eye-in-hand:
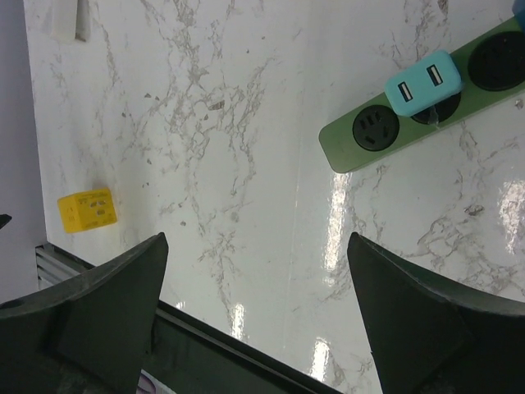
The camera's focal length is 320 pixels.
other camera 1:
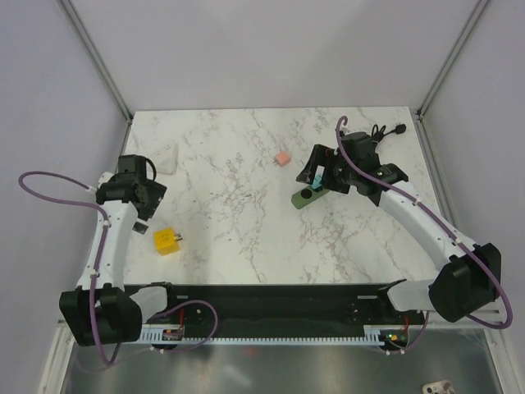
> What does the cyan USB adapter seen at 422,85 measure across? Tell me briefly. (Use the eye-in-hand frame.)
Best guess: 2.8 cm.
